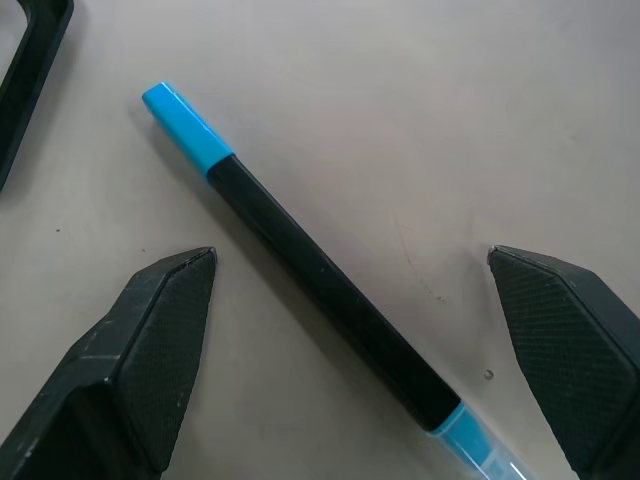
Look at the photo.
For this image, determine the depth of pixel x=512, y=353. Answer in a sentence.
It's about 95mm away.
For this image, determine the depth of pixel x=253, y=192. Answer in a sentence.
It's about 102mm away.
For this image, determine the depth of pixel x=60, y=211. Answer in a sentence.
It's about 103mm away.
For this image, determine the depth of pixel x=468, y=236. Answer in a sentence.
It's about 105mm away.
